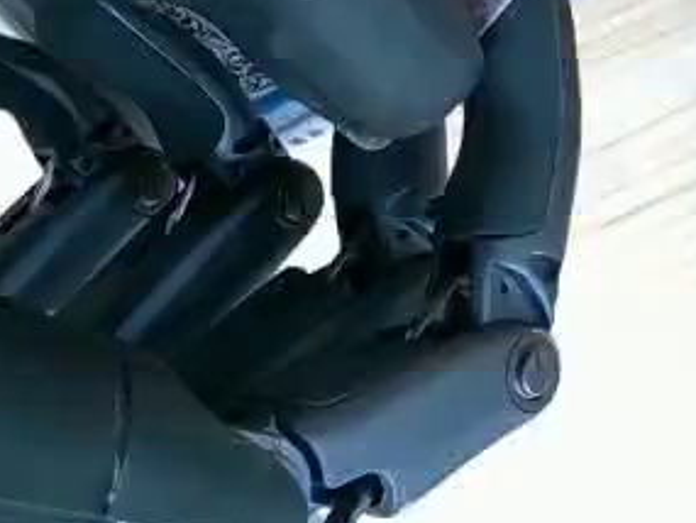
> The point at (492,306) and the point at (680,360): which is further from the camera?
the point at (680,360)
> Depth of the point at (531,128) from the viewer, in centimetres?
about 12.8 centimeters
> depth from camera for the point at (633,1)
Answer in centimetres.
about 17.9 centimeters
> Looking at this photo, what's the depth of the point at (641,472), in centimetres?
about 29.1 centimeters
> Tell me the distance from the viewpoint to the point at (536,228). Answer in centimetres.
about 12.9 centimeters
